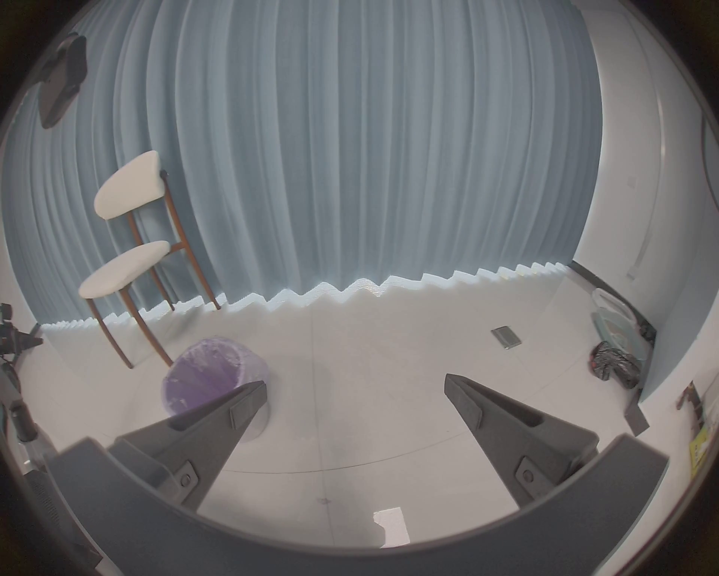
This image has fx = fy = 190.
The surface at (276,276) is further than the surface at (273,428) by how much? Round it. Reply in plain English.
Just about 0.45 m.
The surface at (331,295) is further than the surface at (322,347) by how much? Round it. Reply in plain English.
Just about 0.27 m.
The surface at (237,269) is further than the surface at (395,355) by how much? Round it. Reply in plain English.
Just about 0.17 m.
Work out how far the surface at (202,257) is from the camera's viewpoint. Round it. Reply in plain English.
Maybe 0.77 m.
If you stretched a string from the surface at (331,295) straight to the surface at (237,269), how long would it be? Round it. Reply in plain English.
About 0.49 m, straight-line.
Measure how far the surface at (395,355) and the surface at (202,257) are from each other. Round it. Reply in plain English.
They're about 0.97 m apart.
